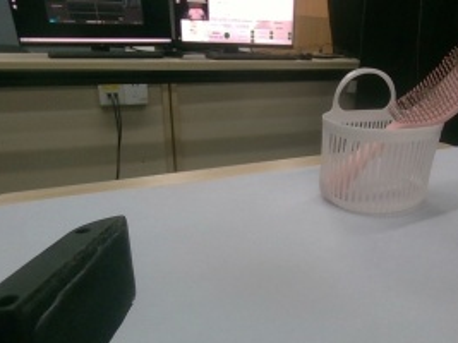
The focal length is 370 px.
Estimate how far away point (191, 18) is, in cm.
167.7
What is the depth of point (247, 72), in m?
1.564
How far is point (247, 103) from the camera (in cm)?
163.2
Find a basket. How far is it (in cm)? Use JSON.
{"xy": [376, 158], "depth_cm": 37.1}
